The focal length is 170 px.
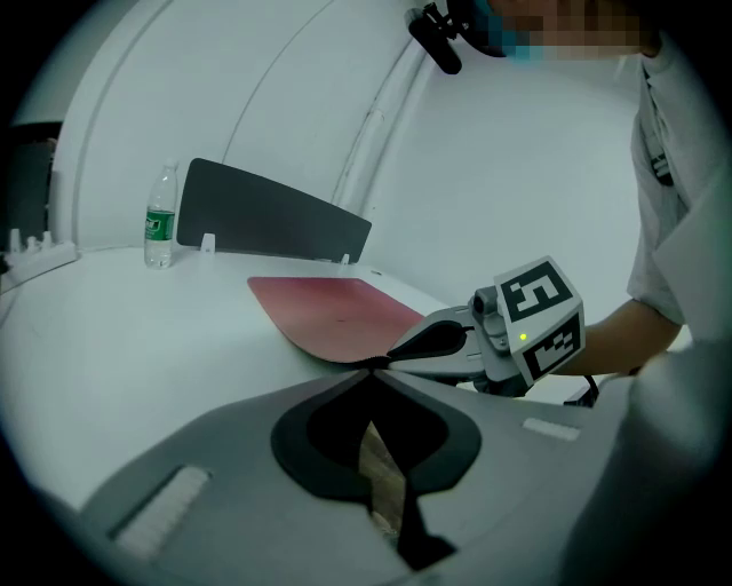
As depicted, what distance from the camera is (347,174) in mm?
724

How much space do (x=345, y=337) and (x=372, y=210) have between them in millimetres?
796

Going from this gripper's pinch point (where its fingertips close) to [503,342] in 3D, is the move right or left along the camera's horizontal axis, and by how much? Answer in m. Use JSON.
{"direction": "right", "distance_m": 0.107}

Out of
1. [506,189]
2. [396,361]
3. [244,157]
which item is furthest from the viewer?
[506,189]

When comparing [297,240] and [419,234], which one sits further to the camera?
[419,234]

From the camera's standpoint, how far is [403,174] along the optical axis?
0.972 m

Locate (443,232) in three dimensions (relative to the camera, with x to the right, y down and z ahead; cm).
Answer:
(41.8, -32.1, 89.2)

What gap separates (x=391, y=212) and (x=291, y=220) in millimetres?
683

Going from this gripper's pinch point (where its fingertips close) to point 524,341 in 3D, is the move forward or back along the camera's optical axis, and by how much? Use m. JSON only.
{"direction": "back", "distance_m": 0.020}

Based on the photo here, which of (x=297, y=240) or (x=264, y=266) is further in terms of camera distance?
(x=297, y=240)

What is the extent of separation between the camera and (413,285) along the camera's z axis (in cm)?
100.3

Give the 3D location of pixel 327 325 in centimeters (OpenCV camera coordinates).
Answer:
(-7.7, 6.7, 32.1)

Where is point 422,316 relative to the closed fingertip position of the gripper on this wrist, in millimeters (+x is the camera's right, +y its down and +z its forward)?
(177, 35, 456)

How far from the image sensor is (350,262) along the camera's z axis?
0.921m

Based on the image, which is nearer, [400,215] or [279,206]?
[279,206]

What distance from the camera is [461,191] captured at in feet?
2.683

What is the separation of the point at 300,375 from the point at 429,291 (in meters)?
0.883

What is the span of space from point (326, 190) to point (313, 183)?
0.253 ft

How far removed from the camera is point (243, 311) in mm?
256

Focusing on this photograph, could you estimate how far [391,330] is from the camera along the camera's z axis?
1.300 feet

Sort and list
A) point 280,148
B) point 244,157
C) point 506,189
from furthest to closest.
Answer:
point 506,189, point 280,148, point 244,157

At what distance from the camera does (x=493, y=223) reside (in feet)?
2.477

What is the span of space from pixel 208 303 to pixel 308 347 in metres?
0.190

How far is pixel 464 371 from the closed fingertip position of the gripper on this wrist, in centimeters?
8.4

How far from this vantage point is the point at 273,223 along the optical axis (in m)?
0.521

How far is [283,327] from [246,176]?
456mm

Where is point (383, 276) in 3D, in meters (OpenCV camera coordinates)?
(0.090, -0.080, 0.985)
